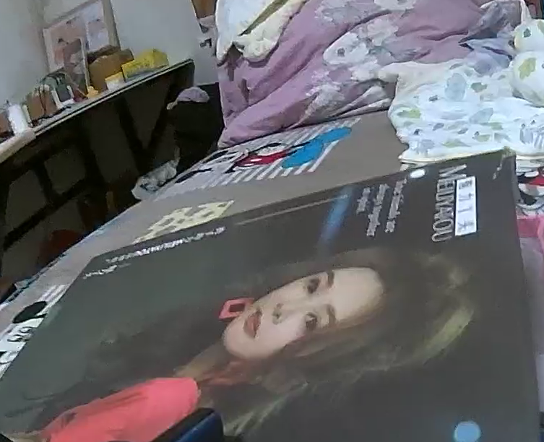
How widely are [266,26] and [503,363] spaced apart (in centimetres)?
117.4

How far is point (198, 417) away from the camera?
11.7cm

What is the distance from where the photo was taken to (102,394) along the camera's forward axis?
0.185 metres

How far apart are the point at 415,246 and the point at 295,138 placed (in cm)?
94.0

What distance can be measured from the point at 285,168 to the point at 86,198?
57.95 inches

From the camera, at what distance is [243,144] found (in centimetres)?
119.6

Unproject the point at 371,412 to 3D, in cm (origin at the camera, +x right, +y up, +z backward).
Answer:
(2.4, -4.7, -12.5)

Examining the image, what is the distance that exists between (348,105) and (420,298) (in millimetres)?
1017

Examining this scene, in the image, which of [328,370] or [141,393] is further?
[141,393]

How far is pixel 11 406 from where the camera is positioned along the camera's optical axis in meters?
0.210

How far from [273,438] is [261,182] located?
2.556 ft

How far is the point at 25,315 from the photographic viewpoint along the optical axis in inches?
27.76

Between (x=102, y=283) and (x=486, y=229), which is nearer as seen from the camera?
(x=486, y=229)

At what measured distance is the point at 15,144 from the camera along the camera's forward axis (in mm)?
1176

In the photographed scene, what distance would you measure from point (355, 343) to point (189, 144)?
159.9cm

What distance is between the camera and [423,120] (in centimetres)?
88.5

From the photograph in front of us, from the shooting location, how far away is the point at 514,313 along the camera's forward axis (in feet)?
0.435

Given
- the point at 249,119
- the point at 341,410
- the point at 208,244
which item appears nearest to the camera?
the point at 341,410

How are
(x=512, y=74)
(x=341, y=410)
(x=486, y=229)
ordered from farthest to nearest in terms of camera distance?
(x=512, y=74), (x=486, y=229), (x=341, y=410)

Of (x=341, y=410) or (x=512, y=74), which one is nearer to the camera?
(x=341, y=410)

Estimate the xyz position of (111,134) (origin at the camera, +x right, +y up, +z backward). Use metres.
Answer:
(-0.664, 0.363, -2.133)

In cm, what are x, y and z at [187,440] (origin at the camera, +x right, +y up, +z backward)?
(-1.9, -4.5, -10.6)

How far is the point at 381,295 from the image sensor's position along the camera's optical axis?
0.533ft
